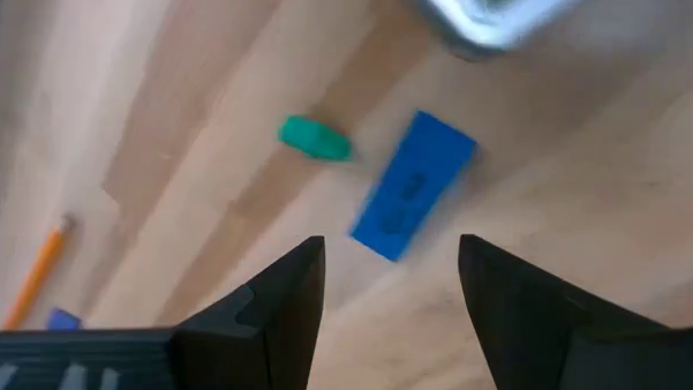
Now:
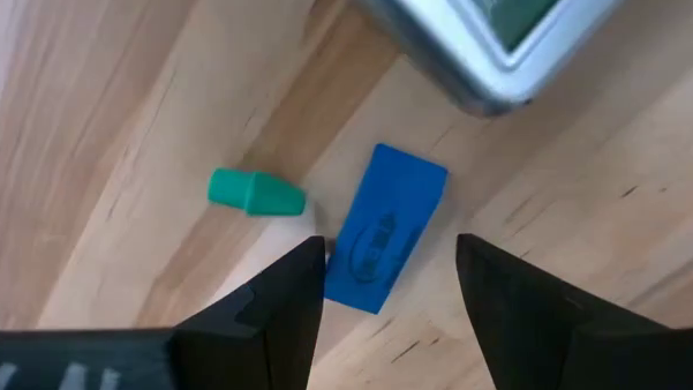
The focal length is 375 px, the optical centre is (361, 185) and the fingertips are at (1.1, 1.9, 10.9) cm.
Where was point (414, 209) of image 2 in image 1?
[442, 170]
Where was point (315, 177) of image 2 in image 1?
[363, 131]
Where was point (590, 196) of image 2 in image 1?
[611, 183]
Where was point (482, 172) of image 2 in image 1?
[509, 149]
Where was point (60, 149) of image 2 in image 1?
[182, 85]
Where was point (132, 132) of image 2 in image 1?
[231, 77]
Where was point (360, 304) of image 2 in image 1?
[384, 250]
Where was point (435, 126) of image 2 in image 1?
[468, 102]
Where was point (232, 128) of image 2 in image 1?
[303, 84]
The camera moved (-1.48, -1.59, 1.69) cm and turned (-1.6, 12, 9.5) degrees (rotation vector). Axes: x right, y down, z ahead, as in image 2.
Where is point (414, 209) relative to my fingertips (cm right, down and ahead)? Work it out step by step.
In image 1: (442, 170)
Lens distortion: small
Corrected for the turn = (442, 170) rotated by (1.6, -12, -9.5) degrees = (358, 153)
Parallax in x = 358 − 414 = -56 px
Pixels from centre = 358 − 361 = -3 px
Depth = (focal length × move right − pixels from centre × move ahead) ÷ parallax = (375 × (-1.48) − (-3) × 1.69) ÷ (-56) = (-555 − (-5.07)) ÷ (-56) = -549.93 ÷ (-56) = 9.8 cm
Right of the camera = (x − centre x) × depth ÷ focal length = (414 − 361) × 9.8 ÷ 375 = 1.4 cm
Down from the camera = (y − centre y) × depth ÷ focal length = (209 − 185) × 9.8 ÷ 375 = 0.6 cm
Offset = (right, down, depth) − fingertips = (1.4, 0.6, 9.8) − (1.1, 1.9, 10.9) = (0.3, -1.3, -1.1) cm
Between the fingers? maybe
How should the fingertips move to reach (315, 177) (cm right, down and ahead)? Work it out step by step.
In image 1: (363, 131)
Lens distortion: small
Corrected for the turn = (363, 131) rotated by (1.6, -12, -9.5) degrees = (273, 126)
Parallax in y = 126 − 177 = -51 px
Pixels from centre = 126 − 185 = -59 px
Depth = (focal length × move down − pixels from centre × move ahead) ÷ parallax = (375 × (-1.59) − (-59) × 1.69) ÷ (-51) = (-596.25 − (-99.71)) ÷ (-51) = -496.54 ÷ (-51) = 9.7 cm
Right of the camera = (x − centre x) × depth ÷ focal length = (315 − 361) × 9.7 ÷ 375 = -1.2 cm
Down from the camera = (y − centre y) × depth ÷ focal length = (177 − 185) × 9.7 ÷ 375 = -0.2 cm
Offset = (right, down, depth) − fingertips = (-1.2, -0.2, 9.7) − (1.1, 1.9, 10.9) = (-2.3, -2.1, -1.2) cm
Between the fingers? no
